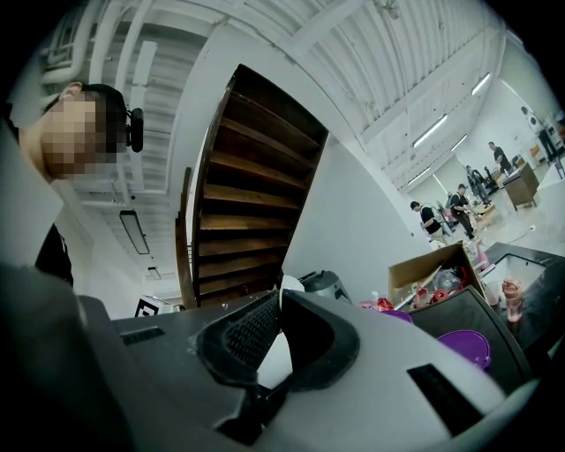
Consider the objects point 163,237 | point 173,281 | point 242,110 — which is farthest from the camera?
point 173,281

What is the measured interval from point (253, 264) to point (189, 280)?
82.0 centimetres

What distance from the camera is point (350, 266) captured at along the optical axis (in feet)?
4.396

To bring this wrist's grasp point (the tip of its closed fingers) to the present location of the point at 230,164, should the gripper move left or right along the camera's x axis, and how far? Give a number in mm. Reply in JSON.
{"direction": "left", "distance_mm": 396}

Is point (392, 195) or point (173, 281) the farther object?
point (173, 281)

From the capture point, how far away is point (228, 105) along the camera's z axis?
77.0 centimetres

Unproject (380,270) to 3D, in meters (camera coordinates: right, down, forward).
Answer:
(1.011, 0.464, 1.129)

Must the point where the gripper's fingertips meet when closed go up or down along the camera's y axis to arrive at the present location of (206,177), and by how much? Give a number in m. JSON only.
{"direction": "up", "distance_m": 0.414}

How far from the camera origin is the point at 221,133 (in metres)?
0.841

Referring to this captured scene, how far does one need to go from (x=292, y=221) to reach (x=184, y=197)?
54.88 inches

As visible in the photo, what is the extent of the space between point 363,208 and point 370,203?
0.307ft

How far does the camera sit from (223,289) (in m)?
1.489

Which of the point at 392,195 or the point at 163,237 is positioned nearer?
the point at 392,195

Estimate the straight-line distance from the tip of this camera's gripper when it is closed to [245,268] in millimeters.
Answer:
1635

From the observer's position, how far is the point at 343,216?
1423mm

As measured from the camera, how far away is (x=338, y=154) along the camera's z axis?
58.09 inches

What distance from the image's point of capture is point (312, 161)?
157.5cm

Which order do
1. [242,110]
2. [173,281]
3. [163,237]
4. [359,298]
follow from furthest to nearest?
1. [173,281]
2. [163,237]
3. [359,298]
4. [242,110]

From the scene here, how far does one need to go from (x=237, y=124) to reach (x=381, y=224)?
1625 mm

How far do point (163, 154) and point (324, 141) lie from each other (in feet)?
6.034

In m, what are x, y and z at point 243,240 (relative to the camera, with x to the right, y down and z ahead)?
(-0.432, 0.180, 1.500)

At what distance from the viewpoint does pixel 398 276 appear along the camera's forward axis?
0.712 metres

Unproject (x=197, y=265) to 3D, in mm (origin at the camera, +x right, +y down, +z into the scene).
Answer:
(-811, 393, 1145)

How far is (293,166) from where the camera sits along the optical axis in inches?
56.96

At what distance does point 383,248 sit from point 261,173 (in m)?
1.412

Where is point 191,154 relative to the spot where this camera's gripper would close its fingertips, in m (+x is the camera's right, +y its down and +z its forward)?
(-0.792, -0.689, 0.868)
